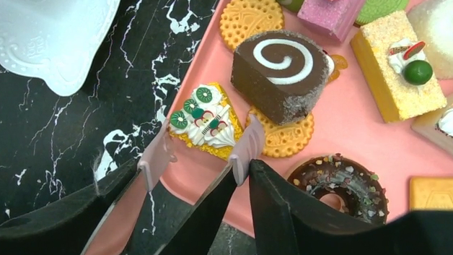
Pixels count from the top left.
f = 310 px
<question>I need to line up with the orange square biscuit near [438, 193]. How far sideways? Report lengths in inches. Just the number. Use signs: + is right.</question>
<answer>+6.2</answer>
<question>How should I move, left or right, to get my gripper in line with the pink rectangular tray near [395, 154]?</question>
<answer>right</answer>
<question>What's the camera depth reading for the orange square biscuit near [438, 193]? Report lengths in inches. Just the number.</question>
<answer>8.0</answer>
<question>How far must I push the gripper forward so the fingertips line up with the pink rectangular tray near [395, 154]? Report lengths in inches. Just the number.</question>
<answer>1.6</answer>
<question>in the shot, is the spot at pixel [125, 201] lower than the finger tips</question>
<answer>yes</answer>
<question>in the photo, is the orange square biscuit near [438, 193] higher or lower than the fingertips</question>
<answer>lower</answer>
